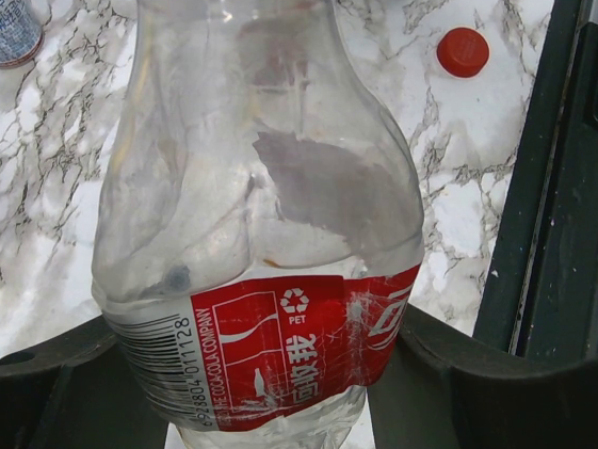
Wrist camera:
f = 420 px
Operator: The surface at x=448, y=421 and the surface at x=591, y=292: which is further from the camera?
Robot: From the camera's viewpoint, the farther of the surface at x=448, y=421 and the surface at x=591, y=292 is the surface at x=591, y=292.
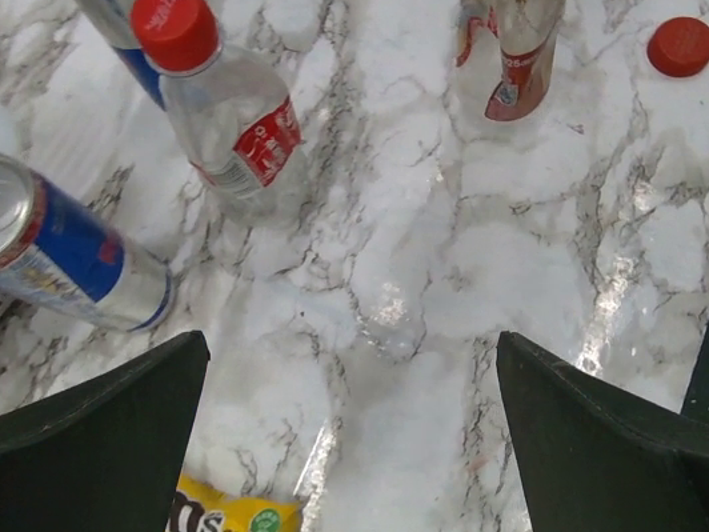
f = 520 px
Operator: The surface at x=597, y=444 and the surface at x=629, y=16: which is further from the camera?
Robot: From the camera's viewpoint, the farther of the surface at x=597, y=444 and the surface at x=629, y=16 is the surface at x=629, y=16.
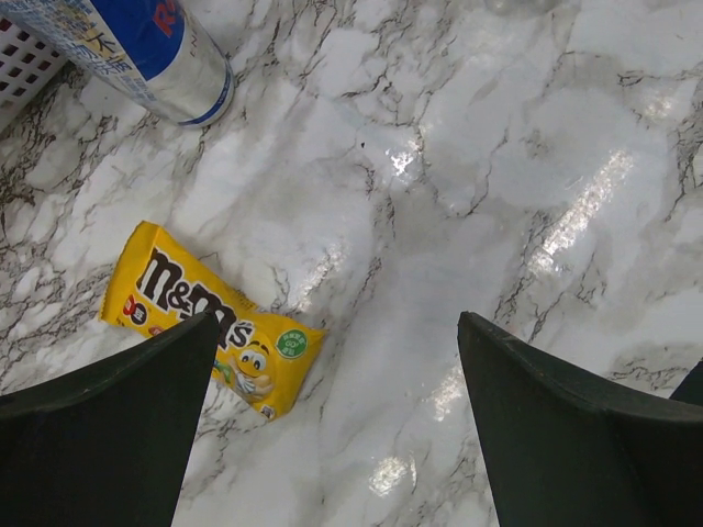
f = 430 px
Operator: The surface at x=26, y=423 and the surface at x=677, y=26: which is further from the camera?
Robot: From the camera's viewpoint, the farther of the surface at x=26, y=423 and the surface at x=677, y=26 is the surface at x=677, y=26.
